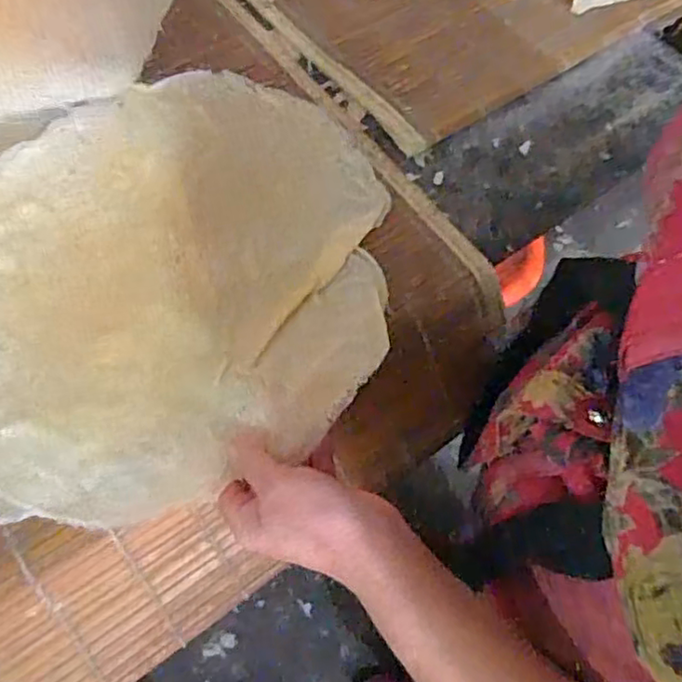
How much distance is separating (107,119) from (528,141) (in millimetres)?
346

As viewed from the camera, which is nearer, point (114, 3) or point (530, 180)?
point (114, 3)

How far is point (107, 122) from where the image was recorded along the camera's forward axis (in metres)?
0.497

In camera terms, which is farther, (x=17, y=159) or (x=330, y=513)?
(x=17, y=159)

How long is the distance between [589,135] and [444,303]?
8.46 inches

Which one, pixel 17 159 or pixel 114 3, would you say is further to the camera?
pixel 17 159

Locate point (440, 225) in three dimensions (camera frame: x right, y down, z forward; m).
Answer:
(0.076, -0.090, 0.496)

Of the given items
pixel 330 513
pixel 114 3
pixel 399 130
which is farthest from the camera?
pixel 399 130

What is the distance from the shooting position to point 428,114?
539mm

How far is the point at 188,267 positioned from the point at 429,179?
20.7 centimetres

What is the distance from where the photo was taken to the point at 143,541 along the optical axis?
1.290ft

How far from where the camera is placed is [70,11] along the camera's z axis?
1.372 ft

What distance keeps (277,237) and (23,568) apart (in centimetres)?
27.9

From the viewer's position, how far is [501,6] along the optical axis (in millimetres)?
602

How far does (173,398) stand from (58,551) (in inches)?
4.47

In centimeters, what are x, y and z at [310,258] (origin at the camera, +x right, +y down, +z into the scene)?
(-2.4, -6.2, 47.0)

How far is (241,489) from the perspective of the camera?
355 millimetres

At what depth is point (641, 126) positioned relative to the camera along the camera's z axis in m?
0.551

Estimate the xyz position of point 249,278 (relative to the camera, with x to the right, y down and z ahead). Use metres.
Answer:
(-0.068, -0.046, 0.460)

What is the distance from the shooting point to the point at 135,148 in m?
0.491

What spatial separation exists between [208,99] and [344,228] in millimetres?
149

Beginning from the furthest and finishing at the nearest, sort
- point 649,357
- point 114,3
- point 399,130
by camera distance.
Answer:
point 399,130
point 114,3
point 649,357

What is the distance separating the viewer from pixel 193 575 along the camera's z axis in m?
0.408
